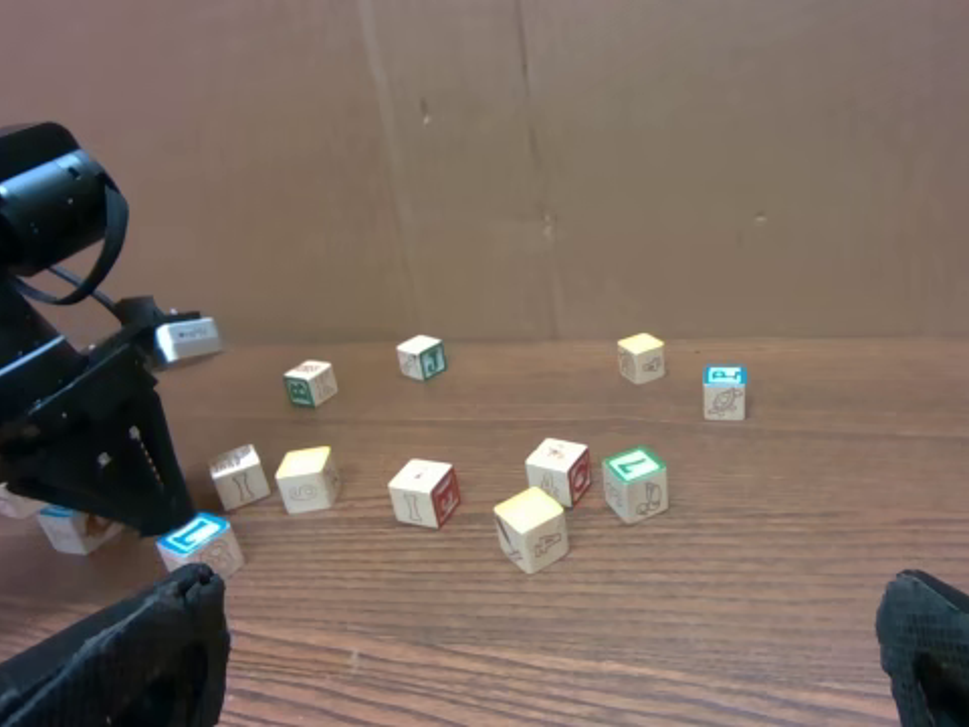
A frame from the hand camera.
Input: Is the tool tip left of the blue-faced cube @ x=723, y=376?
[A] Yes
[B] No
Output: A
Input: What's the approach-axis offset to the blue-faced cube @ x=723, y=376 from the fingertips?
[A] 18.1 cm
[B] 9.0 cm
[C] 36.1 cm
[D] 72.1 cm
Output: C
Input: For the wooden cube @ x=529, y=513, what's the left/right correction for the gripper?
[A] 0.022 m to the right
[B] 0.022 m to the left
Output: B
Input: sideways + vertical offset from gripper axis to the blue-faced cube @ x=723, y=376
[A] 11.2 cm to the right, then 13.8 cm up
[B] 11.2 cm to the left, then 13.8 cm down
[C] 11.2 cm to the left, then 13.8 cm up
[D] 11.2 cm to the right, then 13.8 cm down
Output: D
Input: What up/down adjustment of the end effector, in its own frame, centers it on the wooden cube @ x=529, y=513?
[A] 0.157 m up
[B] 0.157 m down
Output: B
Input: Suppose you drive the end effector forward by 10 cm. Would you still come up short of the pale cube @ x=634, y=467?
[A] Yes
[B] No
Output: A
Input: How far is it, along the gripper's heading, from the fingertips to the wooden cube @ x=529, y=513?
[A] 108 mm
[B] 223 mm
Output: B
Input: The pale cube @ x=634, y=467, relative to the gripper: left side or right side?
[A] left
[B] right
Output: B
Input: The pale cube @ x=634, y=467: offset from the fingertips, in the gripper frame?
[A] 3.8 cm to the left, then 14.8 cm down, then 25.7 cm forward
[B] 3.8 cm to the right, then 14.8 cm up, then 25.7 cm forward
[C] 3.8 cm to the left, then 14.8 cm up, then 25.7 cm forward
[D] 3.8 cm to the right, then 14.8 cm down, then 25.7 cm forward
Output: D
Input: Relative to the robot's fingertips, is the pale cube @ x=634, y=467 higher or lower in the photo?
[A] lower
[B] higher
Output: B
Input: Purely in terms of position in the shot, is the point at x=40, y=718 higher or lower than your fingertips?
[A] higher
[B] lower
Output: B
